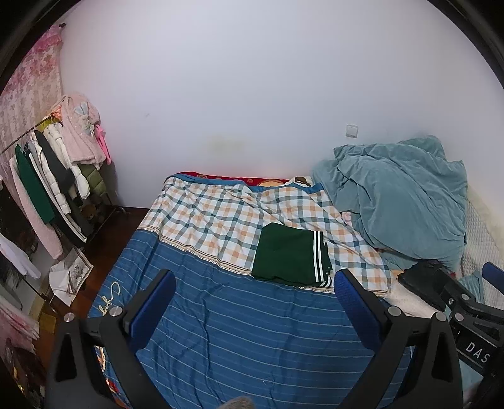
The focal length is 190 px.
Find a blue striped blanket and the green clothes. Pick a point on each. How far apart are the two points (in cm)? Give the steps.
Blue striped blanket: at (252, 340), depth ≈ 56.2 cm
Green clothes: at (291, 253), depth ≈ 76.3 cm
Difference in the image plane ≈ 31.4 cm
Depth difference = 76.3 − 56.2 = 20.1 cm
Total distance = √(difference in the image plane² + depth difference²) = √(31.4² + 20.1²) = 37.3 cm
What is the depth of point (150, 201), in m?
1.658
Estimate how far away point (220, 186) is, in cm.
121.4
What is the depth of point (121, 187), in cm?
160.3
